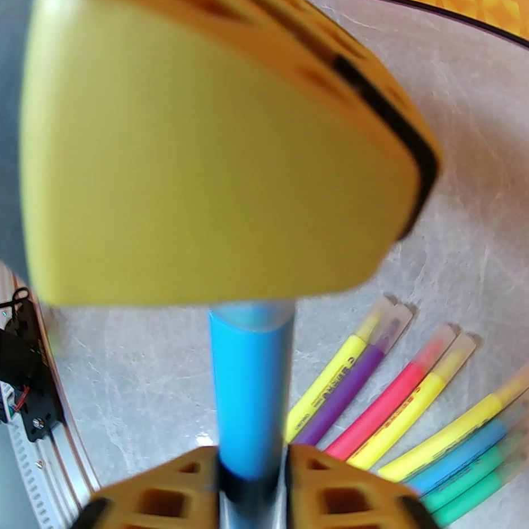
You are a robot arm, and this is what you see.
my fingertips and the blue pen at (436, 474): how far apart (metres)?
Approximately 0.177 m.
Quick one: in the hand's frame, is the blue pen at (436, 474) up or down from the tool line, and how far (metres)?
The up/down move of the end effector in its own frame that lines it up with the blue pen at (436, 474) is 0.120 m down.
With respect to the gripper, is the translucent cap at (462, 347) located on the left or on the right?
Right!
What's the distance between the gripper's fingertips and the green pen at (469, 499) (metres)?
Something like 0.190 m.
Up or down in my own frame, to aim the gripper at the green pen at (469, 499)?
For pointing at the green pen at (469, 499), the required vertical shift in the gripper's own frame is down.
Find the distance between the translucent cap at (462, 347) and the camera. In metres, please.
Somewhere near 0.224 m.
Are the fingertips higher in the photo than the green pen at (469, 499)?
Yes.
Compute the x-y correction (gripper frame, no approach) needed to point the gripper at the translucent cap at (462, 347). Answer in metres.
It's 0.149 m to the right and 0.070 m down.
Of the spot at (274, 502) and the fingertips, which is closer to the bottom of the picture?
The spot at (274, 502) is nearer the bottom of the picture than the fingertips.
